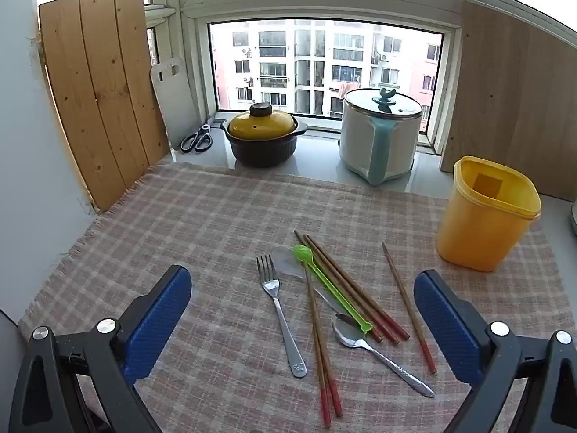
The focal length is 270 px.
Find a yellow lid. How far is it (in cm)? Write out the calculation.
Pixel: (260, 122)
Edges: (230, 121), (293, 121)
Span in the image = 293 − 230 = 63 px
Real span ≈ 14.1 cm
Distance from the camera = focal length × real span / span in the image = 270 × 14.1 / 63 = 60.4 cm
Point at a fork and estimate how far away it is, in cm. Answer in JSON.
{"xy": [268, 273], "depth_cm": 37.2}
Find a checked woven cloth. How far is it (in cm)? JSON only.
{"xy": [221, 380], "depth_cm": 24.8}
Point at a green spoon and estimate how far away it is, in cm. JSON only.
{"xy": [302, 253], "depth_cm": 39.3}
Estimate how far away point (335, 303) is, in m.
0.334
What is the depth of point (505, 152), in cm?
51.2
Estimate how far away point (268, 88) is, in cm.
73.6
